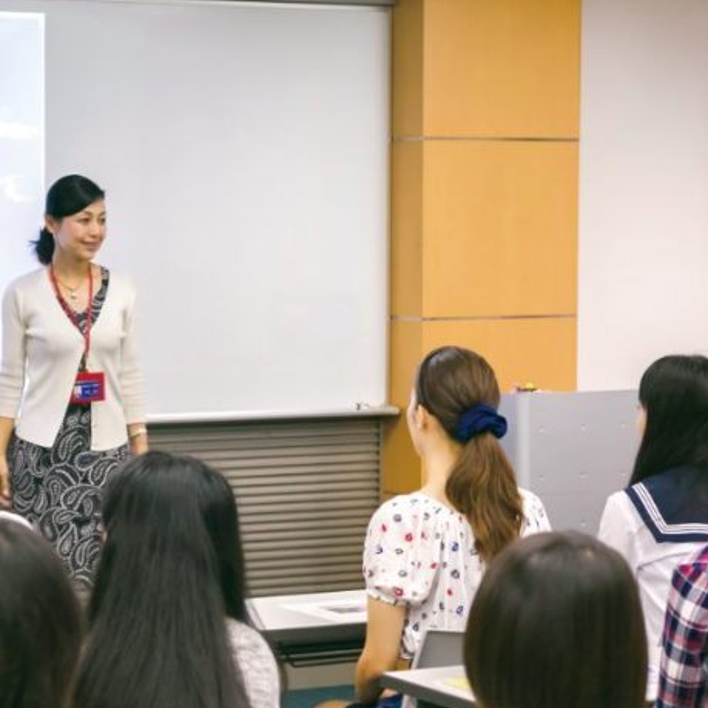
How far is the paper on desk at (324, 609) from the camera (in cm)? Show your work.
Edges: (284, 608), (364, 608)
Actual size ≈ 19.9 cm
Size in pixels = 364 - 284 = 80 px
Focal length ≈ 1990 px
Distance from the camera = focal length * actual size / size in pixels = 1990 * 19.9 / 80 = 495.0 cm
